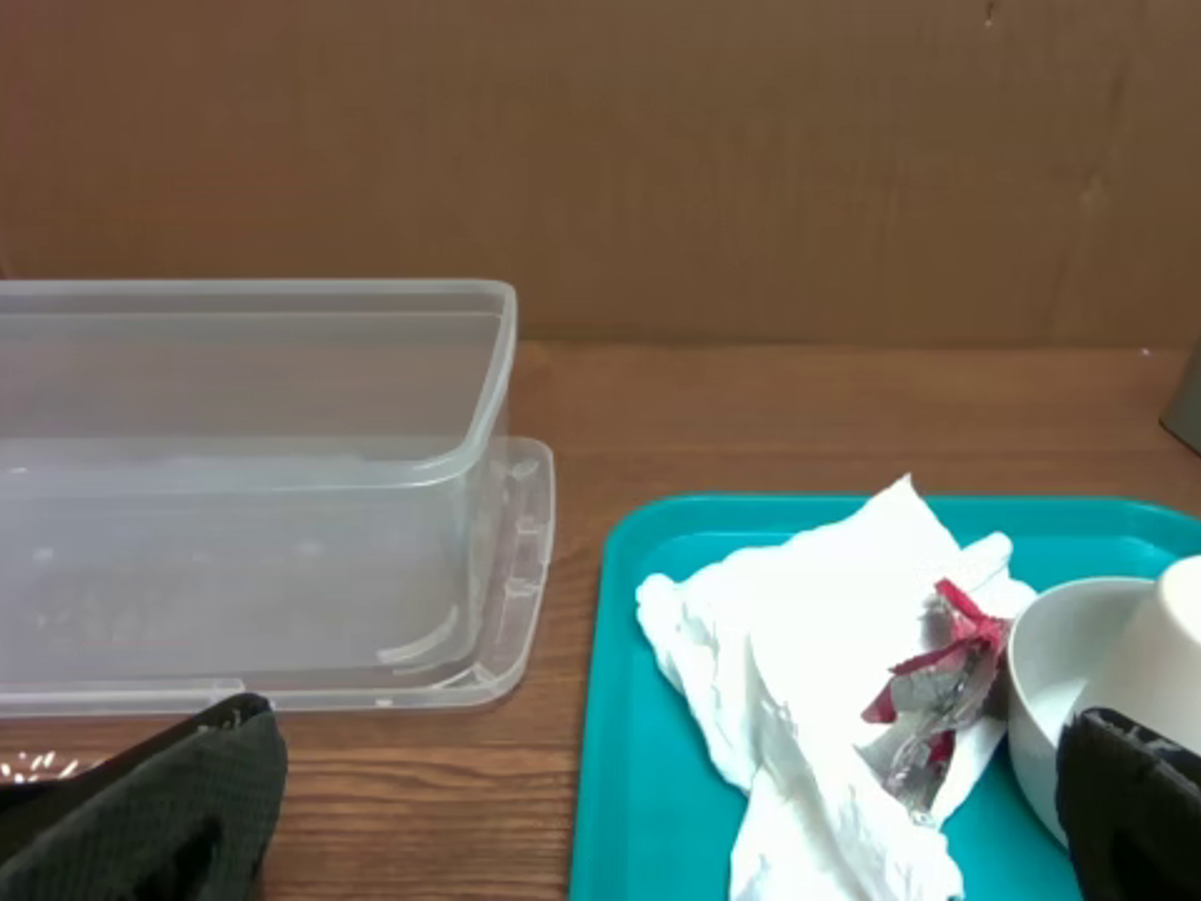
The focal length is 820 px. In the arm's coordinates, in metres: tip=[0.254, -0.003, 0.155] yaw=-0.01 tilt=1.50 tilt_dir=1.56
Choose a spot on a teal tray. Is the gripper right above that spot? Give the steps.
Teal tray: pixel (659, 804)
Spot straight below the gripper: below the picture
Gap right in the picture ≈ 0.000 m
Gap up in the picture ≈ 0.109 m
Picture right, in the arm's axes = (cos(yaw), sin(yaw)) = (cos(-0.01), sin(-0.01)) = (1.000, -0.010)
Picture up, in the arm's axes = (-sin(yaw), cos(yaw)) = (0.010, 1.000)
Move = gap right * picture right + gap up * picture up = 0.000 * (1.000, -0.010) + 0.109 * (0.010, 1.000) = (0.001, 0.109) m
Goal = tip + move = (0.254, -0.003) + (0.001, 0.109) = (0.255, 0.106) m
Length of the move = sqrt(0.001^2 + 0.109^2) = 0.109 m
Lined up (within 0.02 m)? 0.109 >= 0.02, so no
